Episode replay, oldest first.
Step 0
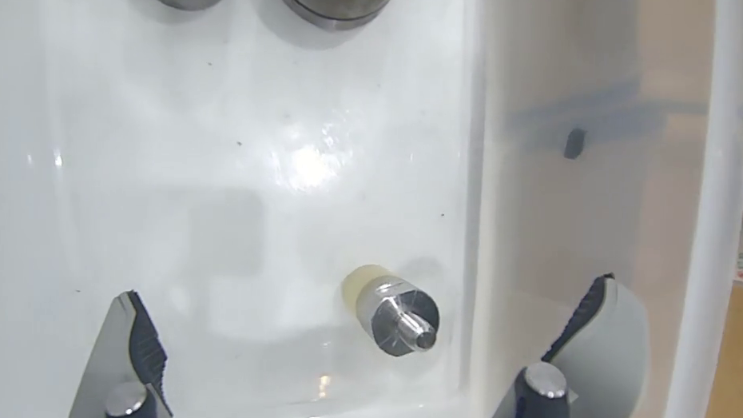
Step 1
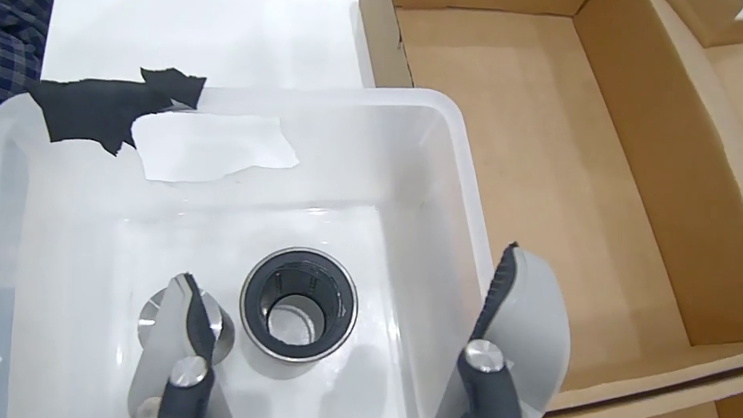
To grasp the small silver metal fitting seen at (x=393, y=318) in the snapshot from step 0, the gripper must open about 0.023 metres.
